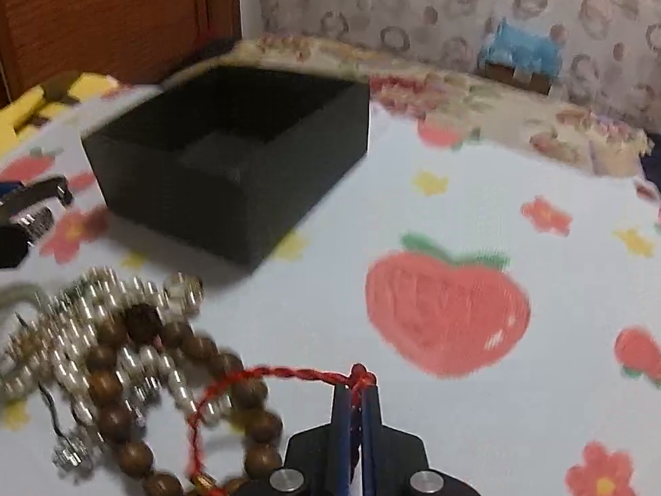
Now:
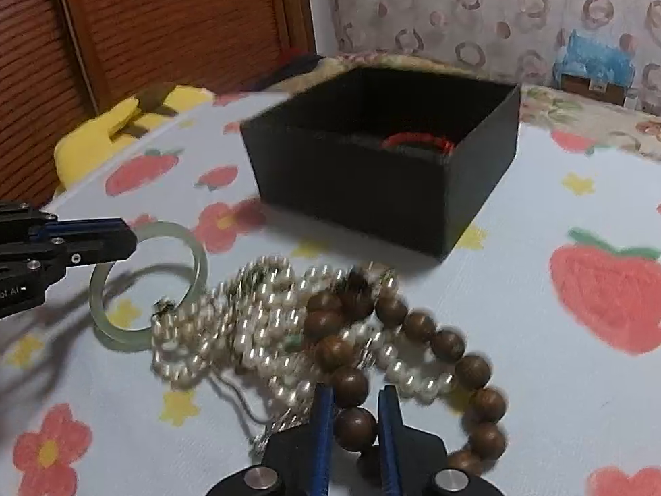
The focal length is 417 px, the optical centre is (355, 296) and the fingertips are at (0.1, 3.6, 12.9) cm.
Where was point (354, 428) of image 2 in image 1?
[132, 459]
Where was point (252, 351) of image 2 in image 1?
[60, 367]
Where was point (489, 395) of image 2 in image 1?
[263, 417]
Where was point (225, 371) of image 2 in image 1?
[52, 383]
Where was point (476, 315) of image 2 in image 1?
[271, 332]
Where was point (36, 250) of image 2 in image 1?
out of view
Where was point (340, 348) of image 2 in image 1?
[110, 383]
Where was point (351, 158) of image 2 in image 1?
[165, 171]
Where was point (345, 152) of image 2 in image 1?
[160, 164]
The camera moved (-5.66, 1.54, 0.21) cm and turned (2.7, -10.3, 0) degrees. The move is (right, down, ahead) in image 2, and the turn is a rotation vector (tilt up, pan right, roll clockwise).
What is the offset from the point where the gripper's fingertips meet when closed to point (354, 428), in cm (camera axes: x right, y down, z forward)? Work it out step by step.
Match in image 1: (132, 459)
Lens distortion: too large to triangulate
Depth by eye ≈ 11.9 cm
Right of the camera = (x − centre x) × depth ÷ focal length = (354 − 355) × 11.9 ÷ 417 = 0.0 cm
Down from the camera = (y − centre y) × depth ÷ focal length = (428 − 296) × 11.9 ÷ 417 = 3.8 cm
Offset = (right, down, depth) − fingertips = (0.0, 3.8, 11.9) − (0.1, 3.6, 12.9) = (-0.1, 0.2, -1.0) cm
Would the fingertips close on that exact spot? yes
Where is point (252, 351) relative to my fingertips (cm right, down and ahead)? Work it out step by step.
Match in image 1: (60, 367)
Lens distortion: too large to triangulate
Depth by eye ≈ 16.0 cm
Right of the camera = (x − centre x) × depth ÷ focal length = (252 − 355) × 16.0 ÷ 417 = -4.0 cm
Down from the camera = (y − centre y) × depth ÷ focal length = (351 − 296) × 16.0 ÷ 417 = 2.1 cm
Offset = (right, down, depth) − fingertips = (-4.0, 2.1, 16.0) − (0.1, 3.6, 12.9) = (-4.1, -1.5, 3.1) cm
Would the fingertips close on that exact spot? no
